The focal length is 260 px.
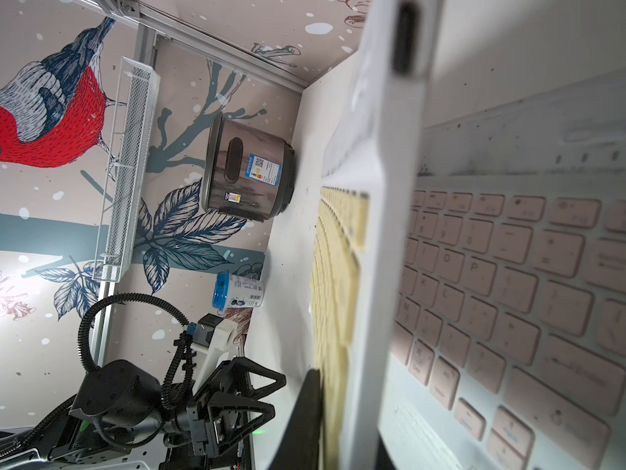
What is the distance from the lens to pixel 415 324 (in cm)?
15.1

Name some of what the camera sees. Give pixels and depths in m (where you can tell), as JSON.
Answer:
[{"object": "yellow keypad", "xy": [335, 264]}, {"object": "pink-keyed keypad", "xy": [526, 284], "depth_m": 0.098}]

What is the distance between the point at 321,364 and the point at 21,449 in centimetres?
53.4

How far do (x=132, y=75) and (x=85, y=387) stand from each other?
56.4 centimetres

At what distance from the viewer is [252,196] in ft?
1.84

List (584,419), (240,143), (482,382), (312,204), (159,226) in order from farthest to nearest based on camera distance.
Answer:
(159,226) → (240,143) → (312,204) → (482,382) → (584,419)

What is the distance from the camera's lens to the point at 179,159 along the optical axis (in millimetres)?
700

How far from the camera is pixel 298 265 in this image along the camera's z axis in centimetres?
47.0

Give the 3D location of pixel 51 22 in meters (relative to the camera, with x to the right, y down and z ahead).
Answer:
(-0.527, -0.402, 0.567)

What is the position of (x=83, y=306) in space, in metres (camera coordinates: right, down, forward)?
(-0.592, 0.172, 0.730)

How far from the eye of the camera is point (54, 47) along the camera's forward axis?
1.903ft

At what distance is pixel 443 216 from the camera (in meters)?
0.14

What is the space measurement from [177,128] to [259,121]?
204 millimetres

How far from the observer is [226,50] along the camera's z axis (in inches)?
25.01

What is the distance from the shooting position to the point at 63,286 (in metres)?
0.71

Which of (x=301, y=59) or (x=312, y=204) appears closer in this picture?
(x=312, y=204)

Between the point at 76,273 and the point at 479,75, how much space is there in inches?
35.61

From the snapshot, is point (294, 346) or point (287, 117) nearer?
point (294, 346)
